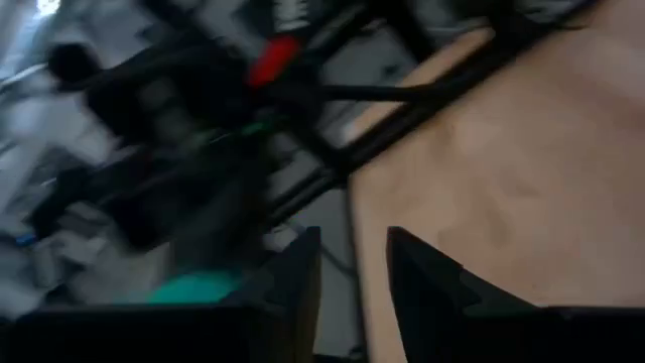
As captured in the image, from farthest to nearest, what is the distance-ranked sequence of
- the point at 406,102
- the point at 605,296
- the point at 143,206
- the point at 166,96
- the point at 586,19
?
the point at 406,102 > the point at 586,19 > the point at 605,296 > the point at 143,206 > the point at 166,96

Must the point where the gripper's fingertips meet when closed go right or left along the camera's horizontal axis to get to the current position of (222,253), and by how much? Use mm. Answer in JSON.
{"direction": "left", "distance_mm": 63}

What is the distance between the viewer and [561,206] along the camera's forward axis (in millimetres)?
336

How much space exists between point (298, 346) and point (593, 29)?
22.46 inches

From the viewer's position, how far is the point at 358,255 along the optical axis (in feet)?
1.68

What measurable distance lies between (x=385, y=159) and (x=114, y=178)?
0.46 meters

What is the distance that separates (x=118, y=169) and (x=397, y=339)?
338 mm

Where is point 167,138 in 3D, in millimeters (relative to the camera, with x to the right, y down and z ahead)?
(-92, -26, 190)

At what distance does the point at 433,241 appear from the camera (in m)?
0.42

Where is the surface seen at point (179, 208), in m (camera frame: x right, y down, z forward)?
(-0.083, 0.014, 0.187)

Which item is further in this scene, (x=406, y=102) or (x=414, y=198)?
(x=406, y=102)

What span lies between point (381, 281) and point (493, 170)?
20.8 centimetres

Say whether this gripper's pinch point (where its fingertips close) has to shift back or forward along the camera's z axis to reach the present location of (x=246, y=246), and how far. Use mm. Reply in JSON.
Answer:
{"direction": "forward", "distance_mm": 77}

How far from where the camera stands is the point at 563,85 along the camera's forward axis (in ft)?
1.37

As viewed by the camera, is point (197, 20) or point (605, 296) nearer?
point (605, 296)

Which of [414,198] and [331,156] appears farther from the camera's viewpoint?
[331,156]

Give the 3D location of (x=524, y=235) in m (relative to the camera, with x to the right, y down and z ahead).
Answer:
(0.213, 0.055, 0.346)

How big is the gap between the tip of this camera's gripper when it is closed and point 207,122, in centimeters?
13.4

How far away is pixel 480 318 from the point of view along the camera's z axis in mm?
55

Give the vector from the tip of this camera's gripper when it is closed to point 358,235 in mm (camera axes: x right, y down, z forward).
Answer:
(44, 67, 428)

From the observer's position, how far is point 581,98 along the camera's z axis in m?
0.39

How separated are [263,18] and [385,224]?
0.33 metres

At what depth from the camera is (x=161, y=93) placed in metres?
0.18

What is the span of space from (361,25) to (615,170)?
0.73 m

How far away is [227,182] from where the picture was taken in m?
0.19

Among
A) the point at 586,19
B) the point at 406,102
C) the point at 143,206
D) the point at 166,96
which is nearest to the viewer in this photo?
the point at 166,96

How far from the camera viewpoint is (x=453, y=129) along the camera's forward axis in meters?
0.52
